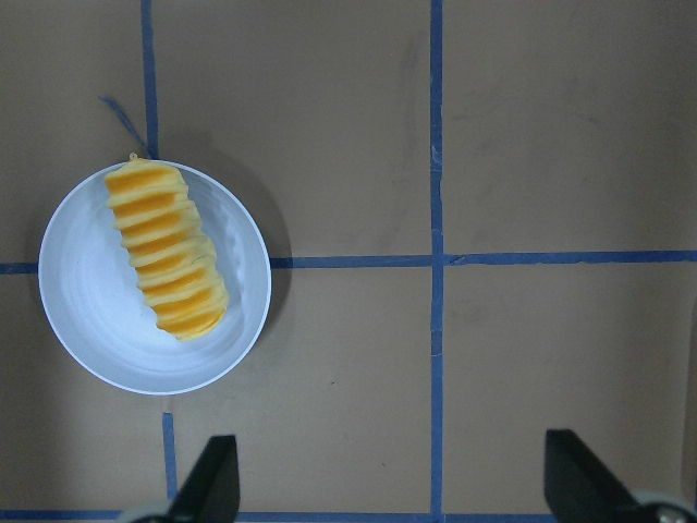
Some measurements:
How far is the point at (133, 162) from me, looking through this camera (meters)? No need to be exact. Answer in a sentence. Along the camera's viewing axis, the point at (133, 162) is 0.40 m out.
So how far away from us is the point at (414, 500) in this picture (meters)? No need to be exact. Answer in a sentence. From the viewpoint of this photo, the point at (414, 500) is 0.46 m away.
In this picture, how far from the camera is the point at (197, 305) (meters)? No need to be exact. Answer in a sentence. From the viewpoint of this photo, the point at (197, 305) is 0.41 m away.
